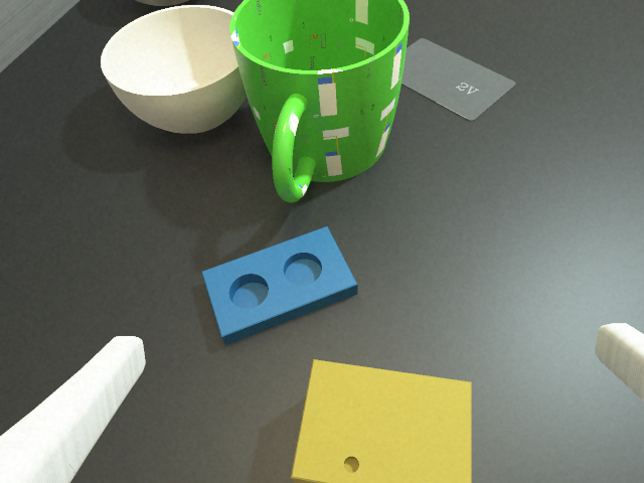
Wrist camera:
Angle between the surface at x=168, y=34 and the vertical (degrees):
10 degrees
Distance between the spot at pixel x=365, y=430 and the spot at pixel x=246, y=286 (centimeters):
10.9 centimeters
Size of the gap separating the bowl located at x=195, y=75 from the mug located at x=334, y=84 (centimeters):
0.5 centimeters
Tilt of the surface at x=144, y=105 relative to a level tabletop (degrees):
86 degrees
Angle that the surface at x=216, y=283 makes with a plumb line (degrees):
90 degrees
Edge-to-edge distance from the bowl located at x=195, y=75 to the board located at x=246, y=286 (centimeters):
10.0 centimeters
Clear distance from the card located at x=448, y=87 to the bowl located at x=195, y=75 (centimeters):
9.4 centimeters
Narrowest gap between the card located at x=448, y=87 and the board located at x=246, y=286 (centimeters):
13.2 centimeters
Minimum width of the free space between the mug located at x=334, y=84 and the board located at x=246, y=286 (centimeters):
1.9 centimeters
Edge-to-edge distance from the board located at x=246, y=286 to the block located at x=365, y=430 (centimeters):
3.8 centimeters
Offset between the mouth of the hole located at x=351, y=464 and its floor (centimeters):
0.3 centimeters
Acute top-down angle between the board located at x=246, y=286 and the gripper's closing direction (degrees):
21 degrees
